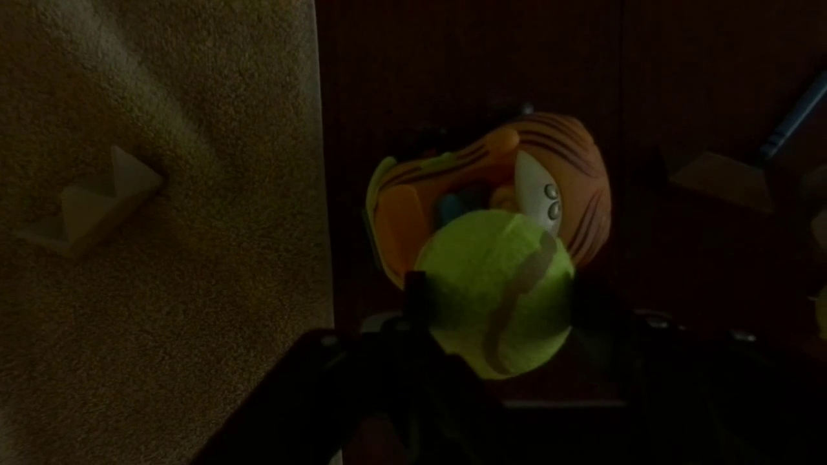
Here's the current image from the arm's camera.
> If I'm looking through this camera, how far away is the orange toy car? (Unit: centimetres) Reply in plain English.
Somewhere near 20.4 cm.
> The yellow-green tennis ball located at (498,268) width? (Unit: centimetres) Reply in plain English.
About 4.9 cm, judging by the image.
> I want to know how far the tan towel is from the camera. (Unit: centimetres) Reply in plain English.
It's roughly 24.9 cm from the lens.
